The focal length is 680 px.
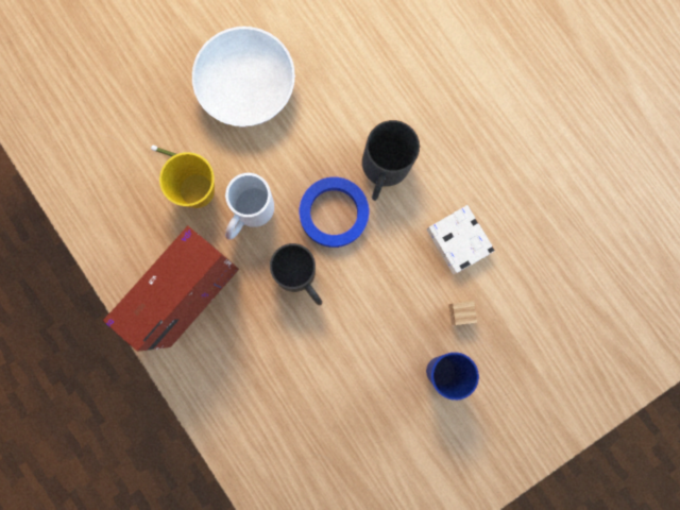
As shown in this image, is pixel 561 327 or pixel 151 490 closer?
pixel 561 327

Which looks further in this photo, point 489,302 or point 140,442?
point 140,442

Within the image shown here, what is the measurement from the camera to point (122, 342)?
5.953 feet

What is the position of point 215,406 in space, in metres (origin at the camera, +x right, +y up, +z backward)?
(-0.196, -0.238, -1.059)

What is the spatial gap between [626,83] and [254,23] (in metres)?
0.62

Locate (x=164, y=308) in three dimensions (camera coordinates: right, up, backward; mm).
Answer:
(-228, -69, -869)

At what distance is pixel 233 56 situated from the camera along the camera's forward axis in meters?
1.11

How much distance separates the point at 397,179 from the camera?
3.486 ft

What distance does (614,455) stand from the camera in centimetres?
182.9

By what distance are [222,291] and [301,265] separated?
133 millimetres

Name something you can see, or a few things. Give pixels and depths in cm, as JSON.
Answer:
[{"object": "cup", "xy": [453, 375], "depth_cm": 107.4}, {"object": "bowl", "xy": [243, 77], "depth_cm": 111.5}, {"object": "box", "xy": [460, 239], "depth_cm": 107.3}]

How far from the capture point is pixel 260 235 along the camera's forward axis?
1091 mm

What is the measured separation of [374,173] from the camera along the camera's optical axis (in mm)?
1051

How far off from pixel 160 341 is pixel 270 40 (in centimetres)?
50.5

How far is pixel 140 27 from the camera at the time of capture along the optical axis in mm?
1122

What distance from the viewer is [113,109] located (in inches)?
43.52

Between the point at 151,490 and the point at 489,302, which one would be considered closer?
the point at 489,302

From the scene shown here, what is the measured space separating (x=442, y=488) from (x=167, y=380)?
18.12 inches
